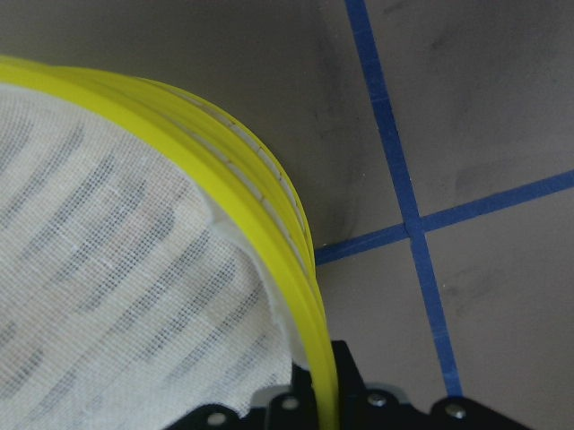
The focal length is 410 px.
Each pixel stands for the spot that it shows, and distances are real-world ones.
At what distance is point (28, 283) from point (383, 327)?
0.19 metres

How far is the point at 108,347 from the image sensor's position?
16.9 cm

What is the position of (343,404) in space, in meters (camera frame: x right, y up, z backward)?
(0.015, -0.054, -0.117)

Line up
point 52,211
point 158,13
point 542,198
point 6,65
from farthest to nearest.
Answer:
1. point 542,198
2. point 158,13
3. point 52,211
4. point 6,65

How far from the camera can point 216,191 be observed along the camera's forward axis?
0.12 meters

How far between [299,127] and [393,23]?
0.243 feet

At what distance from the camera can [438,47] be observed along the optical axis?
22.4 cm

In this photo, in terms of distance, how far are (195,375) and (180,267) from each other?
0.05m

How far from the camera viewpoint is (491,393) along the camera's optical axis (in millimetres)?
272

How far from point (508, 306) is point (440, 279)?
4.8 centimetres

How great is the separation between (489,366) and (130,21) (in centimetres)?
29.7

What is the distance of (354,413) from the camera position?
0.11m

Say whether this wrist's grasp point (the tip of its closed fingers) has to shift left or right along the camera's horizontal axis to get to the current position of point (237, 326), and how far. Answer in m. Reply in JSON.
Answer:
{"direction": "left", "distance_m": 0.033}

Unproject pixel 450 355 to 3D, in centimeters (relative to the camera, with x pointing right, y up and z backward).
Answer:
(10.1, -9.2, -26.5)

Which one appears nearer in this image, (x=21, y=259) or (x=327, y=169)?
(x=21, y=259)

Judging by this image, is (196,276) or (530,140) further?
(530,140)

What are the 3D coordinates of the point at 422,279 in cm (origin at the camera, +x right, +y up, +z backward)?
(8.0, -4.1, -25.3)

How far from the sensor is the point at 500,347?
0.27 m

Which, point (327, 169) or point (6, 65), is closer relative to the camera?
point (6, 65)

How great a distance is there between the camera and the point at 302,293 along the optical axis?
0.409ft

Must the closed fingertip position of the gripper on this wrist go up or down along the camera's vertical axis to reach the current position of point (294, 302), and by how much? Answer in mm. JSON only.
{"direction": "up", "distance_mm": 33}

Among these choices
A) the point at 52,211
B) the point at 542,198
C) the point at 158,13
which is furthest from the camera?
the point at 542,198

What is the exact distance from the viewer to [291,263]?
12.4 cm

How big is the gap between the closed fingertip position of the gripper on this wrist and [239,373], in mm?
34

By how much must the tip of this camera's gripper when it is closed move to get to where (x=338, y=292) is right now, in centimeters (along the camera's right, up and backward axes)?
(1.8, 1.1, -9.5)

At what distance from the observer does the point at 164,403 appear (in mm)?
172

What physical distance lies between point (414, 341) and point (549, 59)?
18.2 centimetres
